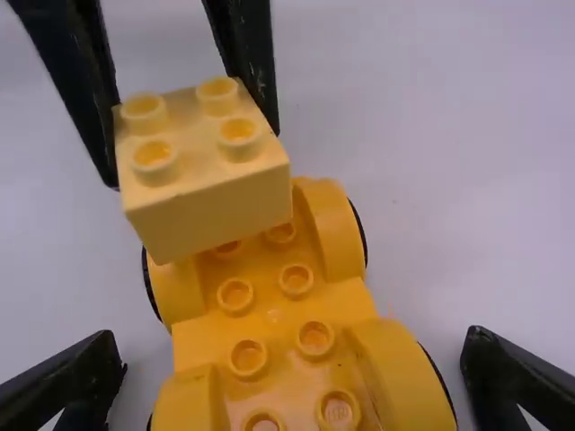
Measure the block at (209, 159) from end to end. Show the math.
Real size ≈ 3.1 cm
Opposite edges: (121, 191), (274, 136)
Apparent size = √((274 - 121)² + (191 - 136)²) = 163 px
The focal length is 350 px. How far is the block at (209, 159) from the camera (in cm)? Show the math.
Depth = focal length × real size / apparent size = 350 × 3.1 / 163 = 6.7 cm
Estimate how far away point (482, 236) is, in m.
0.127
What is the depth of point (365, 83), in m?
0.194
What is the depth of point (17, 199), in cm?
14.8
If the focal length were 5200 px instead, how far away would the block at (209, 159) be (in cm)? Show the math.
Depth = focal length × real size / apparent size = 5200 × 3.1 / 163 = 98.9 cm
